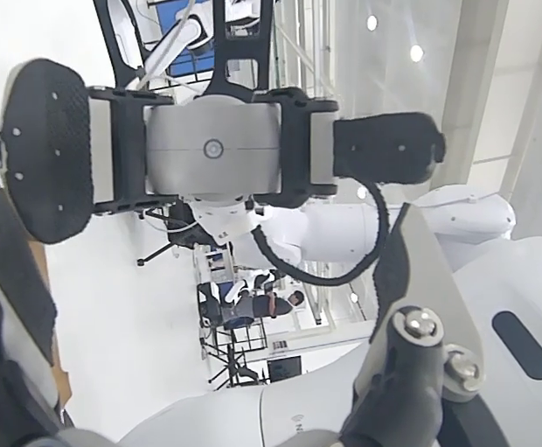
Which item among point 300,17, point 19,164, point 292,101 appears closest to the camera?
point 19,164

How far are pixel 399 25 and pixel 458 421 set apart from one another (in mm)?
6856

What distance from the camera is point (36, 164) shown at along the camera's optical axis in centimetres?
12.0

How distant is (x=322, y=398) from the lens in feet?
1.556

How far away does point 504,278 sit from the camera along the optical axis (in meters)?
0.458

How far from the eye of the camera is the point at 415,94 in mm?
6377

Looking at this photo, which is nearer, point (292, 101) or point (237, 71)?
point (292, 101)

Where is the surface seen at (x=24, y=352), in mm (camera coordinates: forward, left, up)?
(75, 47, -25)

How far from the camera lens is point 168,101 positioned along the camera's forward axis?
172 millimetres

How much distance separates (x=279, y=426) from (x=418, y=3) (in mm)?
6388

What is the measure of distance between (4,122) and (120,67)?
2638 millimetres

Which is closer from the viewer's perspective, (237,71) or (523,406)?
(237,71)

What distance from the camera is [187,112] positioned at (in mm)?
172

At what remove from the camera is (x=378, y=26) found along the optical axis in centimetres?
629.3

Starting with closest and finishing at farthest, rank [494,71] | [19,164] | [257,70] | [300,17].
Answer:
[19,164] < [257,70] < [494,71] < [300,17]

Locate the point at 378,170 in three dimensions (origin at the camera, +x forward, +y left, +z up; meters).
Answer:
(0.139, -0.034, 0.017)

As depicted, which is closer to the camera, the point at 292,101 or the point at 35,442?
the point at 35,442

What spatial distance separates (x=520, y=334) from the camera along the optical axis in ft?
1.361

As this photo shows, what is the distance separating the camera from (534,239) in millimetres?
526

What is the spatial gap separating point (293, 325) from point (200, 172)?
19.972ft

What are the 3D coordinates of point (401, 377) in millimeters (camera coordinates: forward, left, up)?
(78, -22, -26)

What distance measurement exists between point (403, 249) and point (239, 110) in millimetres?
95

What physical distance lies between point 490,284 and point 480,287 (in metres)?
0.010
